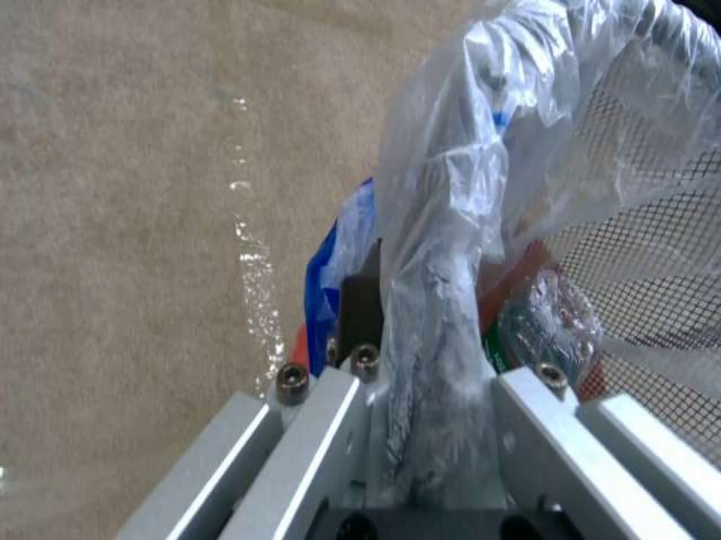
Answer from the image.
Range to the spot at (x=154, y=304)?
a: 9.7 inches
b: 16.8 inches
b: 16.8 inches
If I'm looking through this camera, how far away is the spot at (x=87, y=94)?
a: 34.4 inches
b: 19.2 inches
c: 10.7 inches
b: 19.2 inches
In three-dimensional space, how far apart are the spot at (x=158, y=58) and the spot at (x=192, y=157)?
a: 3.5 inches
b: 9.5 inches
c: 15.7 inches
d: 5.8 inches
d: 5.8 inches
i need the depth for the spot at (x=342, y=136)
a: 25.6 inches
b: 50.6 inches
a: 25.6 inches
